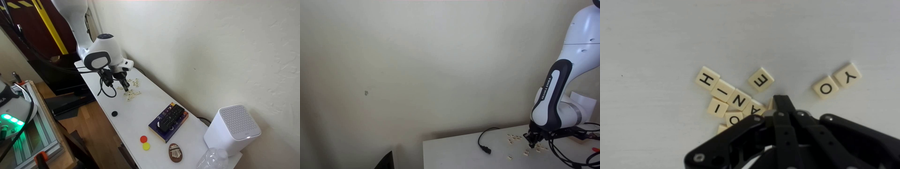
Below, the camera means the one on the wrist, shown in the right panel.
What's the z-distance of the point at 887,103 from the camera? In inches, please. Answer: 6.8 in
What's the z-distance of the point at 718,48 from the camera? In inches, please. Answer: 6.1 in
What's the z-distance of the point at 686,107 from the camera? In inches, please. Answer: 7.2 in
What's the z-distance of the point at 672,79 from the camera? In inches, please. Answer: 6.7 in
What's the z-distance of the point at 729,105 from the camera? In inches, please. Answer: 7.0 in
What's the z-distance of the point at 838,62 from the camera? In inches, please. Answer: 6.2 in
